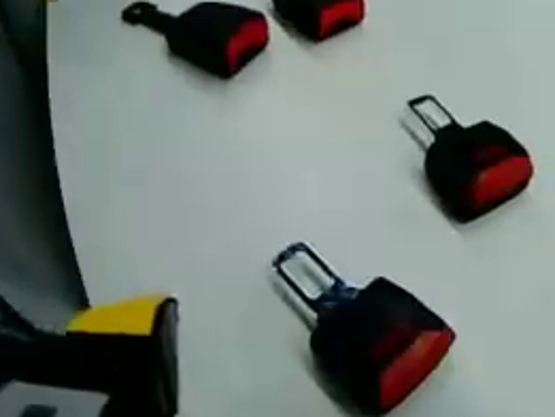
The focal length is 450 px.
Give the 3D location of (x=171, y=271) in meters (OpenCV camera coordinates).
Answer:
(-0.057, 0.034, 0.232)

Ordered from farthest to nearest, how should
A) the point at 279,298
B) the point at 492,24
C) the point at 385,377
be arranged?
1. the point at 492,24
2. the point at 279,298
3. the point at 385,377

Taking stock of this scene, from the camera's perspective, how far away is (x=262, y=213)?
24.7 cm

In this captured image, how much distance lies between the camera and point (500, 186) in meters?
0.22

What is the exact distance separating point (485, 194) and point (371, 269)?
2.83 inches

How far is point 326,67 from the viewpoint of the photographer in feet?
1.02

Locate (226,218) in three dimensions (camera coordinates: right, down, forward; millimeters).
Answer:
(-28, 6, 247)

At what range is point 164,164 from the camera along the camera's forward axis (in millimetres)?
271

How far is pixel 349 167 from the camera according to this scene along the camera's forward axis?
0.849 feet

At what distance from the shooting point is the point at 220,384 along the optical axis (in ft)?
0.65

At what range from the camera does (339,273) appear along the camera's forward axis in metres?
0.22

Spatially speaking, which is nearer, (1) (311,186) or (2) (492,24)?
(1) (311,186)

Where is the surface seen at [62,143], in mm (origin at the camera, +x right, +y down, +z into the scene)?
(-153, -36, 289)

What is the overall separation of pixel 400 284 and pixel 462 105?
0.459 ft

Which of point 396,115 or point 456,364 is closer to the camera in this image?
point 456,364

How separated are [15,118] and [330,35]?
0.870 ft

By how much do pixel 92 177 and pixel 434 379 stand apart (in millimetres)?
223

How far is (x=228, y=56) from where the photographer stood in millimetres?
295

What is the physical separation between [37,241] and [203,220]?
113 millimetres

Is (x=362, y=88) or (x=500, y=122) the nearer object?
(x=500, y=122)

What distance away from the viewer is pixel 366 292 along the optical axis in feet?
0.64

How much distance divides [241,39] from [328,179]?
121mm

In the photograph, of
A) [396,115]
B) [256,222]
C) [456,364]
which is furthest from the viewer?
[396,115]
